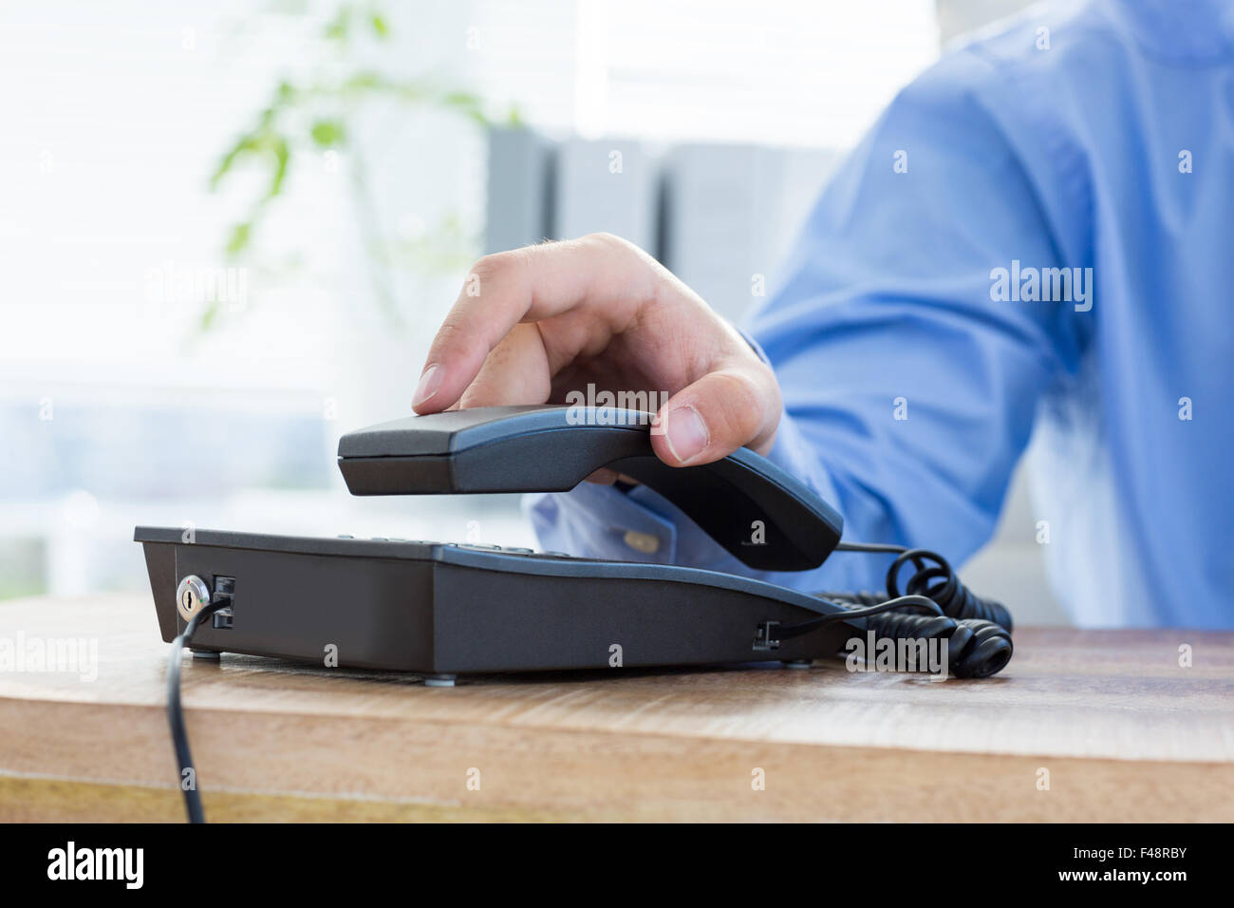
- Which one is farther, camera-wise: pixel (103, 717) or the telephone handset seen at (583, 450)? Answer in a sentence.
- It would be the telephone handset seen at (583, 450).
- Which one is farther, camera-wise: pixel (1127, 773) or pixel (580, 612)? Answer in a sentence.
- It would be pixel (580, 612).
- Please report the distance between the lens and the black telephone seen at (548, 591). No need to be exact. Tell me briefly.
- Maybe 536 millimeters.
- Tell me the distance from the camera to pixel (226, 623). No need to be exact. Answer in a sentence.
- The depth is 553 millimeters.
